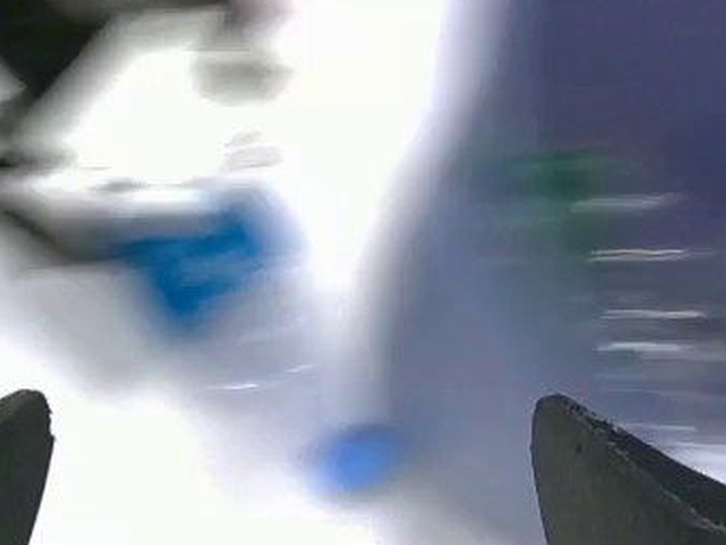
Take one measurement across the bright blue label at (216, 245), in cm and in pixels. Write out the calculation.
Actual size ≈ 7.7 cm
Edges: (152, 293), (270, 207)
Apparent size = √((270 − 152)² + (293 − 207)²) = 146 px
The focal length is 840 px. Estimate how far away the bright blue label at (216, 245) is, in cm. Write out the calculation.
Depth = focal length × actual size / apparent size = 840 × 7.7 / 146 = 44.3 cm
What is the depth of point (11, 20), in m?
0.28
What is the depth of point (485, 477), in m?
0.43
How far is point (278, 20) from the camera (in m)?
0.48
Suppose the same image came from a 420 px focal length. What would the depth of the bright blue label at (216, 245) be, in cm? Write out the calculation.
Depth = focal length × actual size / apparent size = 420 × 7.7 / 146 = 22.2 cm
